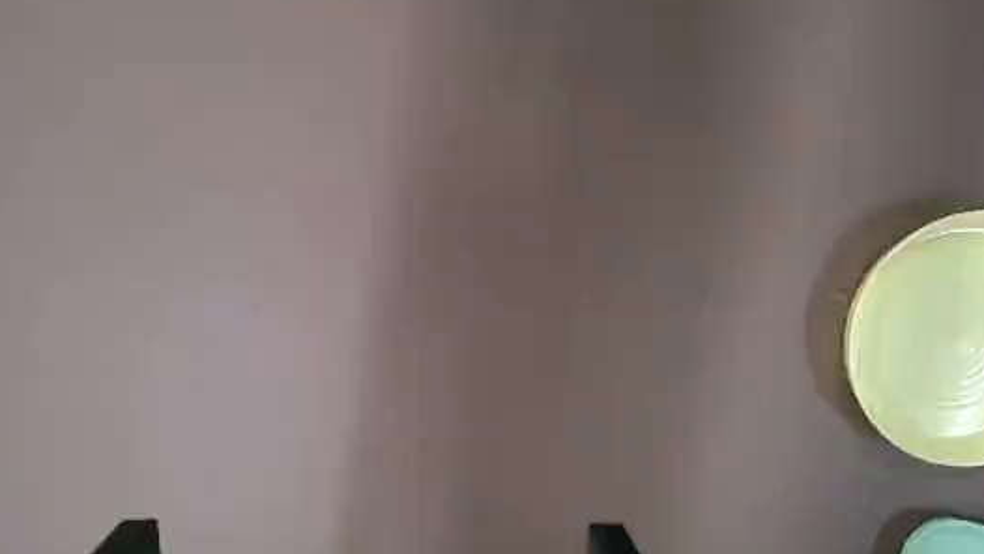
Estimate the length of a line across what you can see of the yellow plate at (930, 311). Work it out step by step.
Actual size ≈ 17.0 cm
Opposite edges: (927, 227), (927, 459)
Apparent size = 459 - 227 = 232 px
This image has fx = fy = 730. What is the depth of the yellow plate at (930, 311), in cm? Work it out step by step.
Distance from the camera = focal length · actual size / apparent size = 730 · 17.0 / 232 = 53.5 cm
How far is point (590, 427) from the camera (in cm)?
53.3
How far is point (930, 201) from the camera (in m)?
0.52
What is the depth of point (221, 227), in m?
0.51
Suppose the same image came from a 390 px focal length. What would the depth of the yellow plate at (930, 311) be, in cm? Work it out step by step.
Distance from the camera = focal length · actual size / apparent size = 390 · 17.0 / 232 = 28.6 cm
